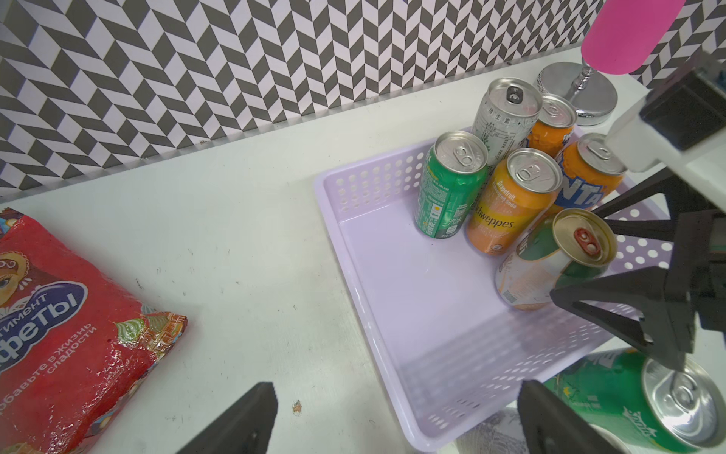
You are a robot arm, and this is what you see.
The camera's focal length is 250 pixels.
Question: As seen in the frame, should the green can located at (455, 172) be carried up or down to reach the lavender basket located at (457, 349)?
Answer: down

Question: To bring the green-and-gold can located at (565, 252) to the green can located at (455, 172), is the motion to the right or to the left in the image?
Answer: left

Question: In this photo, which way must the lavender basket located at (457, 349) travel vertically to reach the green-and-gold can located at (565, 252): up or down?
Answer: up

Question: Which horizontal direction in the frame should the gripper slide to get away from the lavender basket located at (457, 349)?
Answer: left

